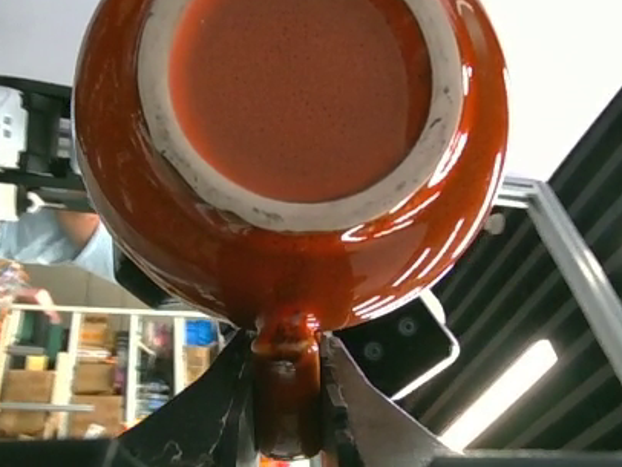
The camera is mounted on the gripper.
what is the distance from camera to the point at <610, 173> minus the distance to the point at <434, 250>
2.12 m

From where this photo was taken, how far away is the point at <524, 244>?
2.66 m

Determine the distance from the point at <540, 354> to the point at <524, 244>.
0.49 m

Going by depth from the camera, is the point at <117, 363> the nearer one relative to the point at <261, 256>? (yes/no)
no

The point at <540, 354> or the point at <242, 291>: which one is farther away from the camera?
the point at <540, 354>

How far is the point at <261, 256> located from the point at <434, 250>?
0.03 m

